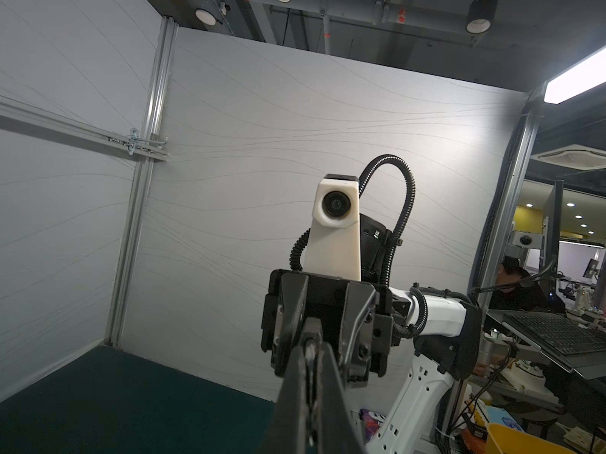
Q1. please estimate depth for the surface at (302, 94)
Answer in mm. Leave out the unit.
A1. 722

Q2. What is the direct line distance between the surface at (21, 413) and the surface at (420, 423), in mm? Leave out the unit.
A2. 787

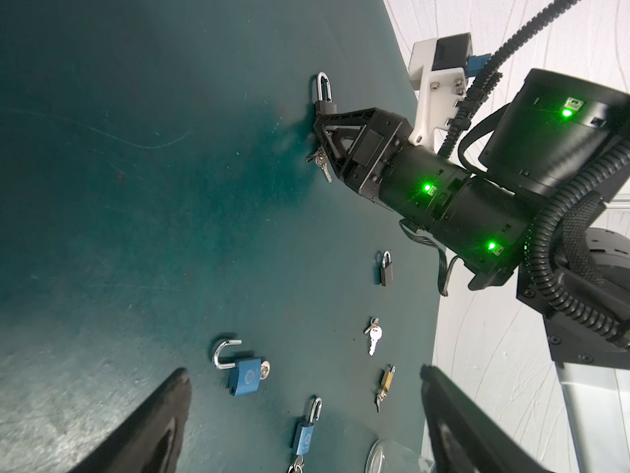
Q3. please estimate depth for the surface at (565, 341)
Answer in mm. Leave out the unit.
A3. 178

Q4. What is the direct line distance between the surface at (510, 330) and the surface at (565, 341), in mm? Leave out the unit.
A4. 677

